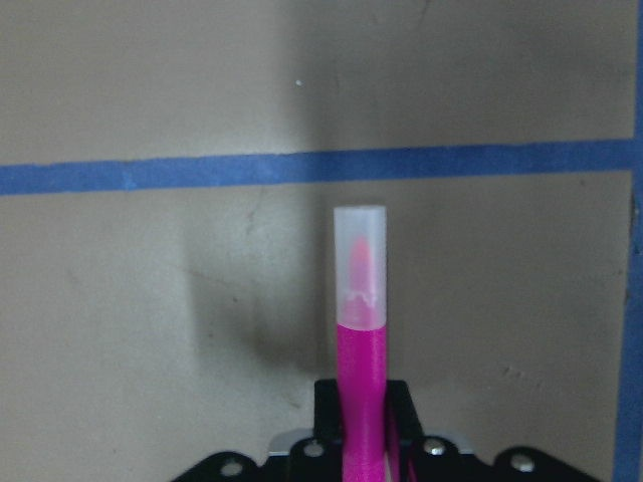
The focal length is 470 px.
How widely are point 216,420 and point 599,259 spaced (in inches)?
5.73

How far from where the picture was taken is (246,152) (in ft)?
0.507

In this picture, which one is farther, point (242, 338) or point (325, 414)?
point (242, 338)

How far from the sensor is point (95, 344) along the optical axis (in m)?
0.165

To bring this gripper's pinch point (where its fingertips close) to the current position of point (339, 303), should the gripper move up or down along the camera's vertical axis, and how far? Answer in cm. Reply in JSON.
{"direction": "up", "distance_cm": 3.8}

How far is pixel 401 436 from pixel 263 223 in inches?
3.10

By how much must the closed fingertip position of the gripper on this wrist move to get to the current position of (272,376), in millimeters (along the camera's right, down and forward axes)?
(-31, -10, 5)

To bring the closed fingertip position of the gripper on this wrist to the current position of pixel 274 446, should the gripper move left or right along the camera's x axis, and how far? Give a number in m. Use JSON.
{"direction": "left", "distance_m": 0.025}

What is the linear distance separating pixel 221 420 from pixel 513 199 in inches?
5.06

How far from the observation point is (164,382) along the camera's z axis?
0.546 ft

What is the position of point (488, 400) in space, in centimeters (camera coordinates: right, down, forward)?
(5.9, 5.7, 16.7)

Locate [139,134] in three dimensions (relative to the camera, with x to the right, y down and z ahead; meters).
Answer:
(-0.061, -0.036, 0.154)

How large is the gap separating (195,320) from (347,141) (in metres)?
0.081

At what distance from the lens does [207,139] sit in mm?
154

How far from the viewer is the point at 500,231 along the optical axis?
158 mm

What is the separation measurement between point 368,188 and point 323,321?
0.049m

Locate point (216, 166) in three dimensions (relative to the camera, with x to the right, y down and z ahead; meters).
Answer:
(-0.036, -0.026, 0.155)

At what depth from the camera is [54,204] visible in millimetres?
157

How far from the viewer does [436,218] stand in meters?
0.157

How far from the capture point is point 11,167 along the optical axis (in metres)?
0.156

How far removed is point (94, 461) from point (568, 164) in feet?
0.649

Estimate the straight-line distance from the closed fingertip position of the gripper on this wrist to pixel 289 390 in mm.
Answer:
26

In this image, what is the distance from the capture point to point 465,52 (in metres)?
0.150
